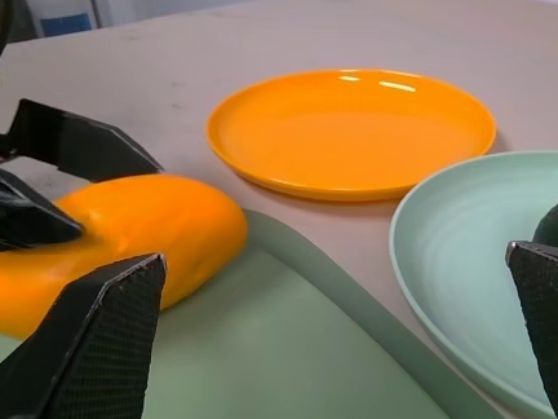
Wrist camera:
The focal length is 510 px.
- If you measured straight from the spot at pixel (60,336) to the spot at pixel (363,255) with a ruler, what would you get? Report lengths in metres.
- ~0.200 m.
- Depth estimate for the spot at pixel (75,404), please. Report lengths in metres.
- ~0.063 m.
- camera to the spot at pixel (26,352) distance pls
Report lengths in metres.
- ~0.065 m.
